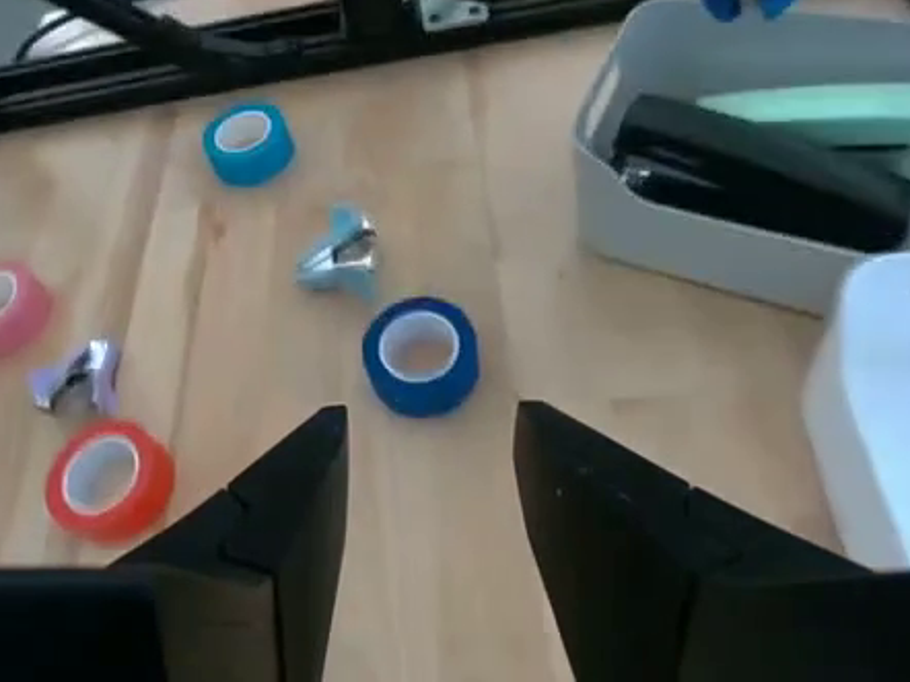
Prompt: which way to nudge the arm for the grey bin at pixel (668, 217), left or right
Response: From what I can see, right.

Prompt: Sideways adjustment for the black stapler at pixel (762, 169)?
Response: Best guess: 19.1cm to the right.

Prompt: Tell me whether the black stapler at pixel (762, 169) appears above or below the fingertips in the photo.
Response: In the photo, the black stapler at pixel (762, 169) is above the fingertips.

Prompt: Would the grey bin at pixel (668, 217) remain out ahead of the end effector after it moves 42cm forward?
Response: No

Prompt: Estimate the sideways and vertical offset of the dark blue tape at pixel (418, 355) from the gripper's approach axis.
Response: Move the gripper 1.8cm to the right and 9.0cm down.

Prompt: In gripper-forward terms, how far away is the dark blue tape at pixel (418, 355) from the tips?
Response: Still 23.2cm.

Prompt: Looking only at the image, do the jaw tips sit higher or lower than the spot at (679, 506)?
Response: The jaw tips are higher in the image.

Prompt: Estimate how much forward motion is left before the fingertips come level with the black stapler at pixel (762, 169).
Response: Something like 24.5cm.

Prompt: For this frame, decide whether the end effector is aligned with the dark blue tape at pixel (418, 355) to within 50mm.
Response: No

